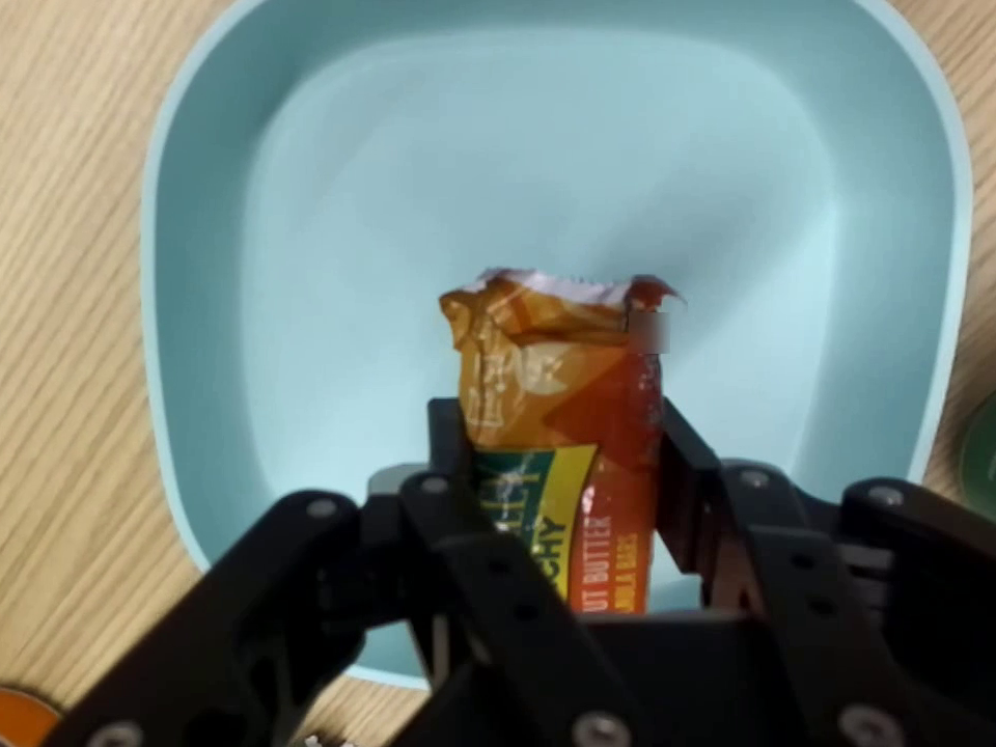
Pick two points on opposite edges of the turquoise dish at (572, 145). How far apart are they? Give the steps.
Physical span ≈ 19.3 cm
Edge pixels: (142, 286), (965, 271)
Span in the image = √((965 − 142)² + (286 − 271)²) = 823 px
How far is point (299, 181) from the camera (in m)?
0.208
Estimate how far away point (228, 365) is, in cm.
21.6
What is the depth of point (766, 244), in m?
0.201
